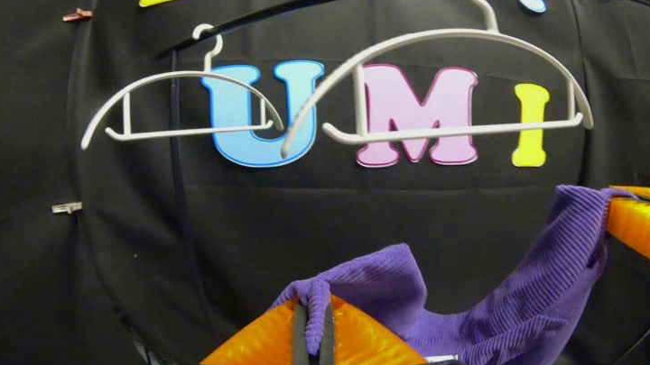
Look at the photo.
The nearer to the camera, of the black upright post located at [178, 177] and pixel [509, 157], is the black upright post located at [178, 177].
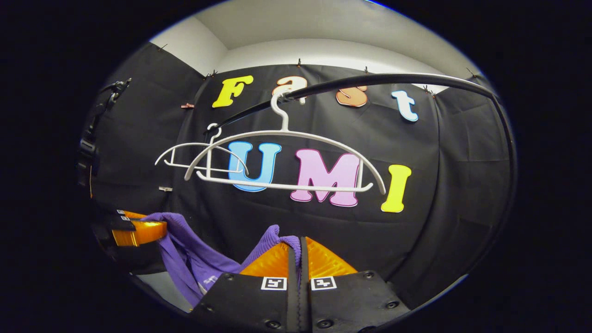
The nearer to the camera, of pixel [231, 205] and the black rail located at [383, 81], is the black rail located at [383, 81].
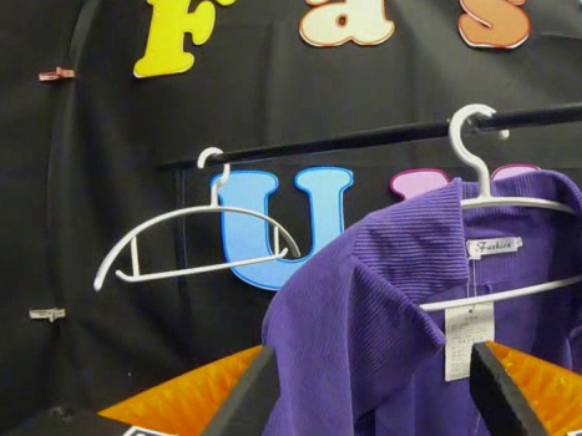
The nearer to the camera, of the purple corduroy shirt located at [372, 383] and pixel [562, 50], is the purple corduroy shirt located at [372, 383].
